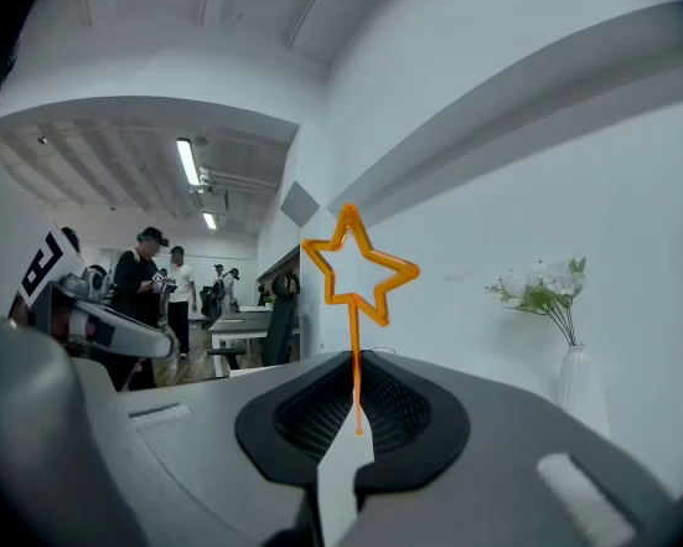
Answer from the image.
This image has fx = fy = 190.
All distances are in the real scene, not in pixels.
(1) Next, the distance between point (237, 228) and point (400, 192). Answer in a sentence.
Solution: Measured in 3D, the distance from point (237, 228) to point (400, 192) is 19.3 feet.
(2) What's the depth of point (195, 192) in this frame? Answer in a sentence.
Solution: In camera coordinates, point (195, 192) has a depth of 9.9 feet.
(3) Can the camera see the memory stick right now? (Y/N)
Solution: N
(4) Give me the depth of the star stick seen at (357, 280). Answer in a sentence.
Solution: In this image, the depth of the star stick seen at (357, 280) is roughly 3.3 feet.
